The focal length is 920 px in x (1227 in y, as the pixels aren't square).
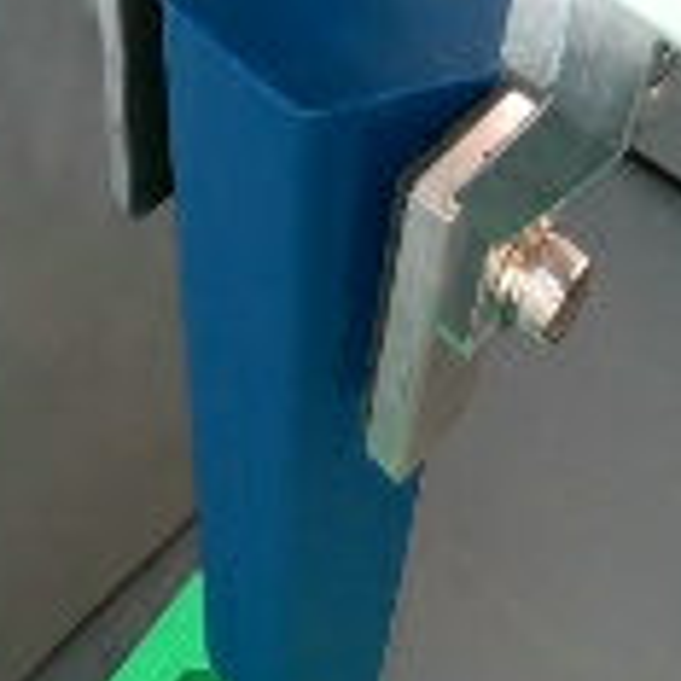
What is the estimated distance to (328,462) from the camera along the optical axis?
16.2 cm

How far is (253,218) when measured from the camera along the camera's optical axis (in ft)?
0.44

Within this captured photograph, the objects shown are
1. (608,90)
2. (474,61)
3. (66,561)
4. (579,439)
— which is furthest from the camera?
(579,439)

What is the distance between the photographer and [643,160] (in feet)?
1.97

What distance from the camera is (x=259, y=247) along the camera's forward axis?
0.445ft

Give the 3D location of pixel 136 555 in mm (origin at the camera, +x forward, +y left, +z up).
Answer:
(417, 96, -76)

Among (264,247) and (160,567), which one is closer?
(264,247)

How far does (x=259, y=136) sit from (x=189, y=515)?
1.069 ft

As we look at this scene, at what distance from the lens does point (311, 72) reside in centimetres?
12.2

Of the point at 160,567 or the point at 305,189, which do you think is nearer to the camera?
the point at 305,189

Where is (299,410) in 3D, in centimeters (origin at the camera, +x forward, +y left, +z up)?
(14.9, 0.7, -0.9)

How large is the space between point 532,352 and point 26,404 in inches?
10.69

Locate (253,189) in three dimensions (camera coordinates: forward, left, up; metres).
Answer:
(0.131, 0.013, 0.016)

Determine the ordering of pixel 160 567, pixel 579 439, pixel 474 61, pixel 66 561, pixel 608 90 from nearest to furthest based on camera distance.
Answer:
1. pixel 608 90
2. pixel 474 61
3. pixel 66 561
4. pixel 160 567
5. pixel 579 439

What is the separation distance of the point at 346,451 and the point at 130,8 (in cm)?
6.6

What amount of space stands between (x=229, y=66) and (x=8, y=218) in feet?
0.98

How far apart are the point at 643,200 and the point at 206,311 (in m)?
0.48

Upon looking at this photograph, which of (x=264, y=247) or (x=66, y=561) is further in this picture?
(x=66, y=561)

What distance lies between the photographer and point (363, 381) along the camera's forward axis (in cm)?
15.3

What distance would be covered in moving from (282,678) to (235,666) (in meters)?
0.02

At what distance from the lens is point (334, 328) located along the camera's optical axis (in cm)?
14.2

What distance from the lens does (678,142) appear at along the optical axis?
1.924 feet

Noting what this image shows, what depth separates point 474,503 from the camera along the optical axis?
45.7 cm
